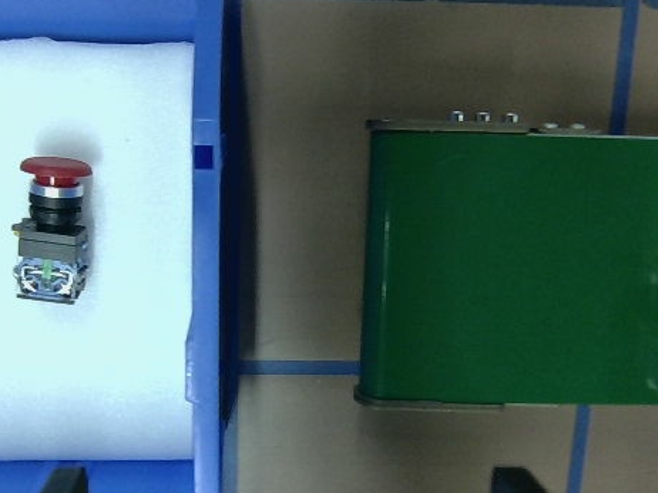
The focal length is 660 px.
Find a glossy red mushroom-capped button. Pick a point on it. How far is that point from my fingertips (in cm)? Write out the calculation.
Where the fingertips would meet: at (295, 480), depth ~ 16.0 cm
Glossy red mushroom-capped button: at (61, 173), depth ~ 35.2 cm
Forward = object depth - fingertip depth = 35.2 - 16.0 = 19.2 cm
Right of the fingertips ~ -11.0 cm
Down from the fingertips ~ -9.5 cm
Straight-line distance = sqrt(forward**2 + right**2 + down**2) = sqrt(19.2**2 + (-11.0)**2 + (-9.5)**2) = 24.1 cm
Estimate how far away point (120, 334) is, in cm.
40.1
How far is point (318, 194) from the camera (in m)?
0.42
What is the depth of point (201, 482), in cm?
30.0
